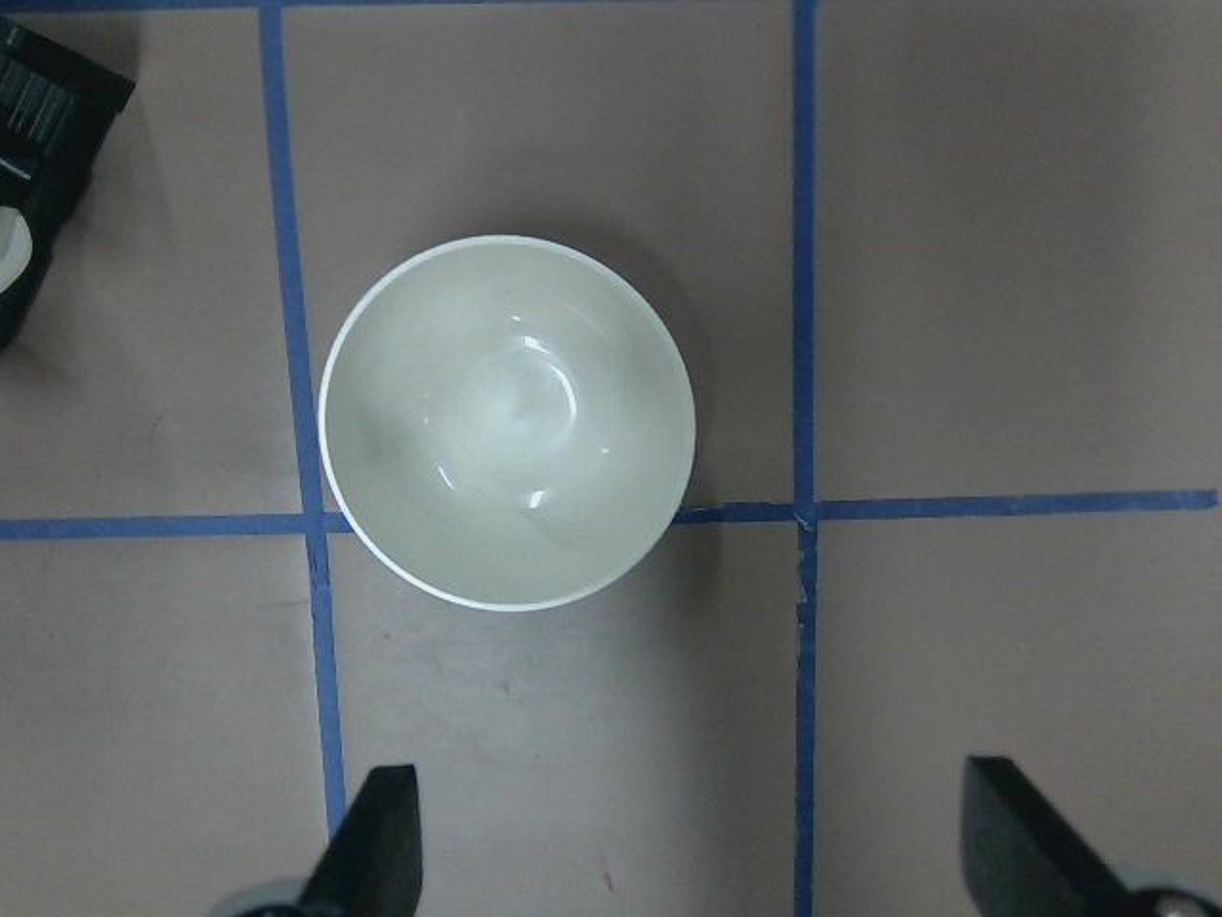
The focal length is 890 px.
I'm about to grab the bowl. How wide is it in centimeters? Format: JSON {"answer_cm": 15.7}
Let me know the depth of the bowl. (in centimeters) Format: JSON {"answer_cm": 42.5}
